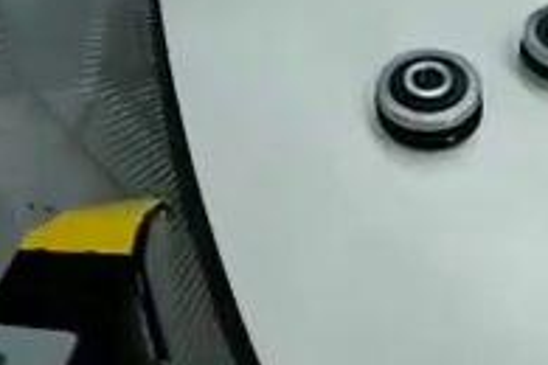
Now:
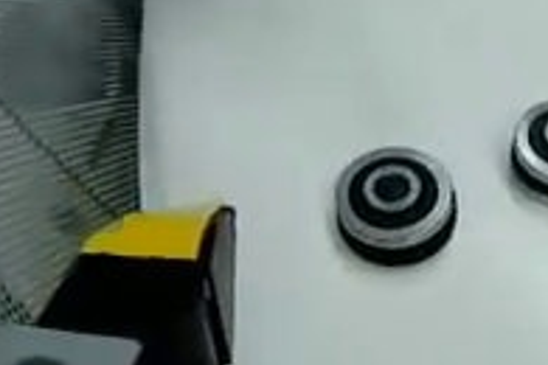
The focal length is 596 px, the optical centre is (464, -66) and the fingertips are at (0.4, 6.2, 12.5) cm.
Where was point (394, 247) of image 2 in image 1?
[433, 130]
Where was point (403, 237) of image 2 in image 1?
[440, 120]
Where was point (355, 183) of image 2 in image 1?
[392, 79]
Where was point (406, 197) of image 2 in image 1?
[441, 86]
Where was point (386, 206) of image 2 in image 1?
[424, 93]
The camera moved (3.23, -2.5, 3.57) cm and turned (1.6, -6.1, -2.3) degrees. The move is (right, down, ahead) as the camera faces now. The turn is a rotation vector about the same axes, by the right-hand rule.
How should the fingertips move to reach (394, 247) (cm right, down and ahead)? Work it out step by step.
In image 1: (433, 130)
Lens distortion: too large to triangulate
Depth by eye ≈ 17.8 cm
Right of the camera ≈ -2.3 cm
Down from the camera ≈ 10.4 cm
Offset = (right, down, depth) - fingertips = (-2.3, 10.4, 17.8) - (0.4, 6.2, 12.5) = (-2.7, 4.2, 5.3) cm
Is that point where the fingertips would close? no
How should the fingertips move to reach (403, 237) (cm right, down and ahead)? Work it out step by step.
In image 1: (440, 120)
Lens distortion: too large to triangulate
Depth by eye ≈ 18.0 cm
Right of the camera ≈ -2.0 cm
Down from the camera ≈ 10.1 cm
Offset = (right, down, depth) - fingertips = (-2.0, 10.1, 18.0) - (0.4, 6.2, 12.5) = (-2.4, 3.9, 5.5) cm
Is that point where the fingertips would close? no
